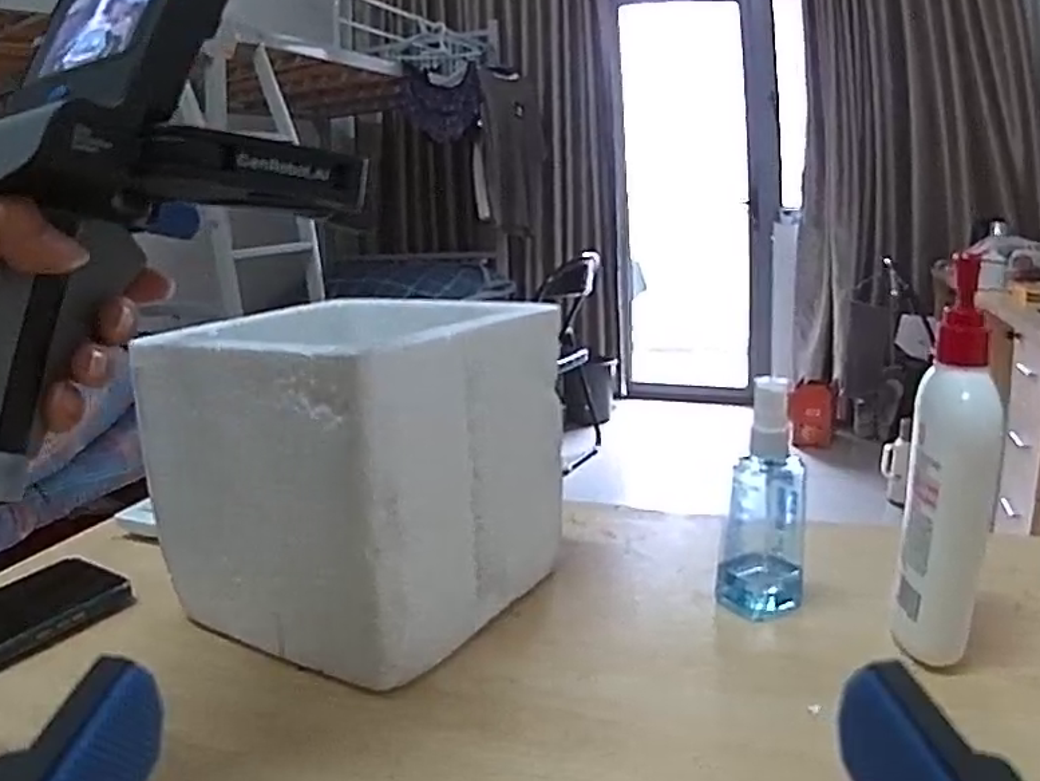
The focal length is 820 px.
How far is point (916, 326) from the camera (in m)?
2.764
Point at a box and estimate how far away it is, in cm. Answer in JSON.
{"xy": [351, 468], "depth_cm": 33.9}
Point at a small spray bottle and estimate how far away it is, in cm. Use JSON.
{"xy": [767, 499], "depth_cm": 41.4}
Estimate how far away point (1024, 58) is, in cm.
274.1
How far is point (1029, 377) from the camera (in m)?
1.520
